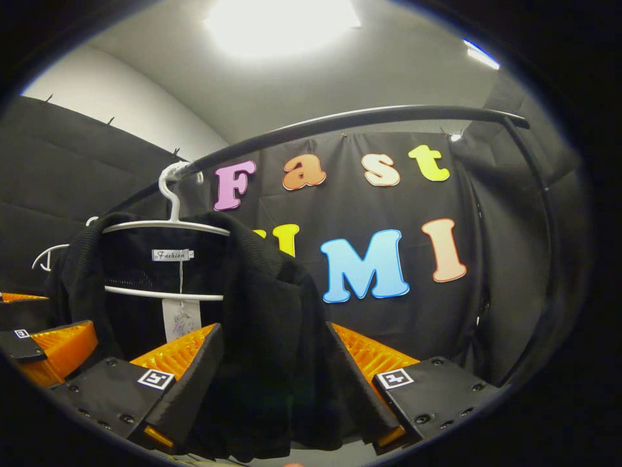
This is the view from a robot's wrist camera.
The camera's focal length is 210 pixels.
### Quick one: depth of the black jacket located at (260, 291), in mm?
Approximately 205 mm.

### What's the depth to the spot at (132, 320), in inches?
Approximately 6 in.

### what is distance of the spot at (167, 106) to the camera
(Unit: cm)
Approximately 144 cm.

